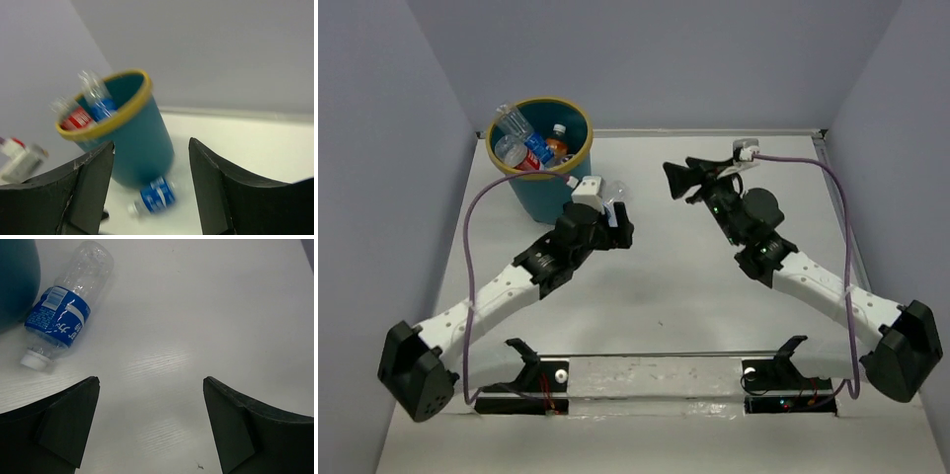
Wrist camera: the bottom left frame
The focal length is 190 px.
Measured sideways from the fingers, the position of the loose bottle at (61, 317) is 120 millimeters left.
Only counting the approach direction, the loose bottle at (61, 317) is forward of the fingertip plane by 119 millimeters.
